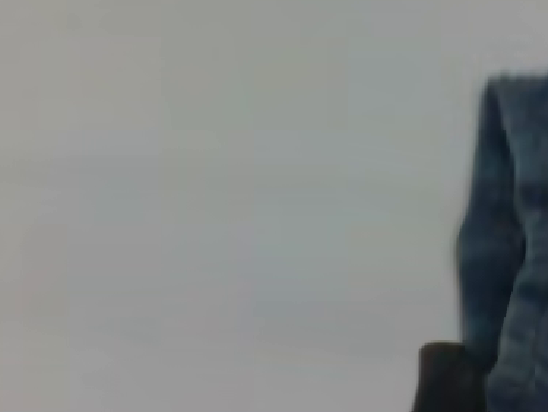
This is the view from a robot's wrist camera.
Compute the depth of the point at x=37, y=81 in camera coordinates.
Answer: 599 millimetres
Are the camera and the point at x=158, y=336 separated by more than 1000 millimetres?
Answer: Nope
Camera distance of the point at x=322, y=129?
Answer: 580 millimetres
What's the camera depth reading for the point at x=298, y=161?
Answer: 566 millimetres
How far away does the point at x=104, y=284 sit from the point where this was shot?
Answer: 521 millimetres
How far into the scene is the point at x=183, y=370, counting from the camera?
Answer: 493 millimetres
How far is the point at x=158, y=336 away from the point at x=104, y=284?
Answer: 46 millimetres
